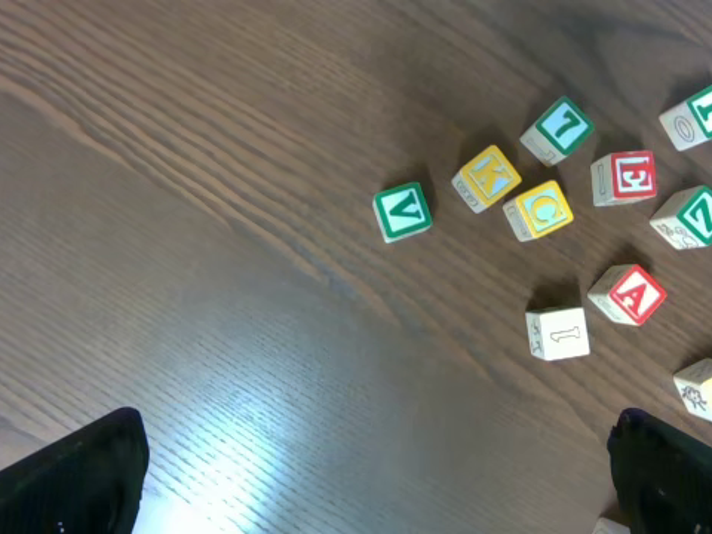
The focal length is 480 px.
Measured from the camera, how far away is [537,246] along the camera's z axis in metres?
0.333

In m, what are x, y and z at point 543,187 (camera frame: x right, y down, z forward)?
(0.120, -0.051, 0.304)

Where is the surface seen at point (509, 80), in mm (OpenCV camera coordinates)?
(110, -133, 338)

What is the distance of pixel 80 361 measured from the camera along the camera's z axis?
334 millimetres

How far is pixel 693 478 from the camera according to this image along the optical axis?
6.8 centimetres

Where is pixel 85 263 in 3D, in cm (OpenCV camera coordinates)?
(-18.6, -0.3, 33.6)

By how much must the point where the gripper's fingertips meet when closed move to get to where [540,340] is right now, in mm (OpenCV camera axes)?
(117, 14, 212)

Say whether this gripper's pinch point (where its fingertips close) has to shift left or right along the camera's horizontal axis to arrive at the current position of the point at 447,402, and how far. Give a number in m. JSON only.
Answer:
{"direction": "right", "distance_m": 0.060}

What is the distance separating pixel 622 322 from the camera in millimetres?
318

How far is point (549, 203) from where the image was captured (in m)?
0.304

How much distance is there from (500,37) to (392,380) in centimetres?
25.5

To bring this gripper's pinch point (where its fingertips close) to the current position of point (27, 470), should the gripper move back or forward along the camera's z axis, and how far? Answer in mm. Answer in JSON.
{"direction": "back", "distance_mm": 26}

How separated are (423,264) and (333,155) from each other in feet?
0.325

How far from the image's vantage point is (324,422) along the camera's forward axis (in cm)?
33.0

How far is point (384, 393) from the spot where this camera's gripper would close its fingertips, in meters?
0.242

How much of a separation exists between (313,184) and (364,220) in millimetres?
43

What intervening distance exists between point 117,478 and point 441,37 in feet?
1.113

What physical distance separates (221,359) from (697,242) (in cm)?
32.9

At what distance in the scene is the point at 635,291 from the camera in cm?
30.1

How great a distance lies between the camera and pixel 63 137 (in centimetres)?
34.0

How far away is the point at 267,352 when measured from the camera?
333 millimetres

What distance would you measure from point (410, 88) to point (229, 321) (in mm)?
206
